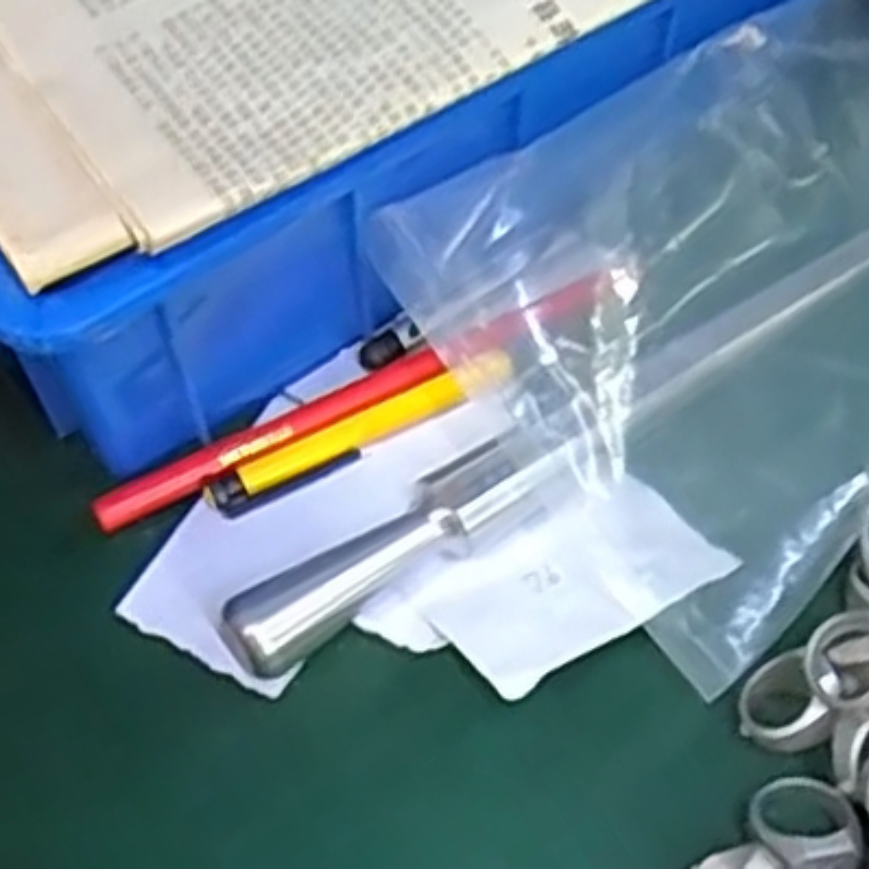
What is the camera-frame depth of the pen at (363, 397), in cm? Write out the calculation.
Edge pixels: (94, 522), (596, 302)
Real size across the line of sight ≈ 14.9 cm
Size in the image = √((596 − 94)² + (522 − 302)²) = 548 px
Focal length ≈ 1320 px
Distance from the camera = focal length × real size / size in the image = 1320 × 14.9 / 548 = 35.9 cm
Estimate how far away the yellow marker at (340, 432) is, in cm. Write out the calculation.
Edge pixels: (211, 499), (507, 362)
Real size across the line of sight ≈ 8.8 cm
Size in the image = √((507 − 211)² + (499 − 362)²) = 326 px
Distance from the camera = focal length × real size / size in the image = 1320 × 8.8 / 326 = 35.6 cm
